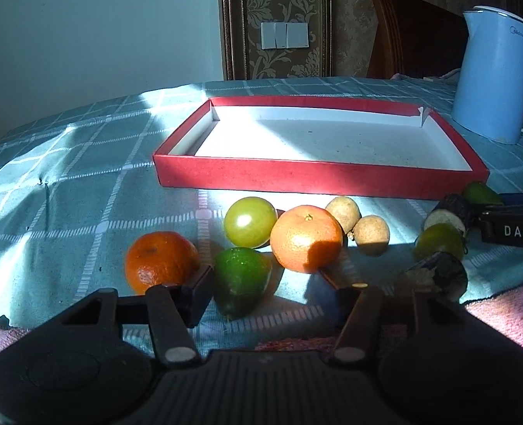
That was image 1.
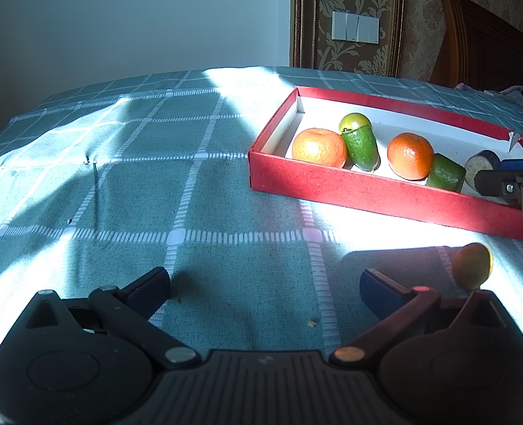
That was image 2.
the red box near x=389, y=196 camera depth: 19 centimetres.
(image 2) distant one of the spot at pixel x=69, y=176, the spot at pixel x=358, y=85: The spot at pixel x=358, y=85.
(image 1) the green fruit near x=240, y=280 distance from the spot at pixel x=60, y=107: 89 centimetres.
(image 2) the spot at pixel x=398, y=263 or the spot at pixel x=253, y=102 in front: The spot at pixel x=398, y=263.
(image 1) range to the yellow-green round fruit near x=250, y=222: 18 centimetres.
